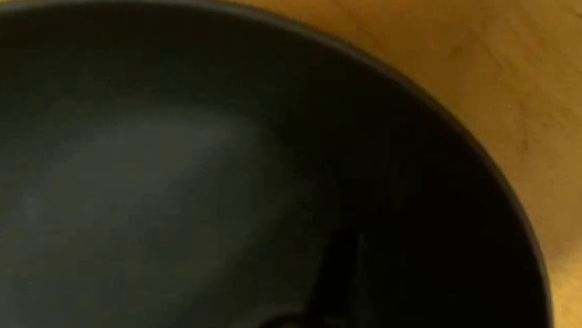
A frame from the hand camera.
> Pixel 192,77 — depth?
7.4 inches from the camera.
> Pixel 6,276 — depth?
8.5 inches from the camera.
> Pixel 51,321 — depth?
8.7 inches from the camera.
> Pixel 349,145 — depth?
7.6 inches from the camera.
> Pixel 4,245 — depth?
8.3 inches from the camera.
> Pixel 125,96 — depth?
7.7 inches from the camera.
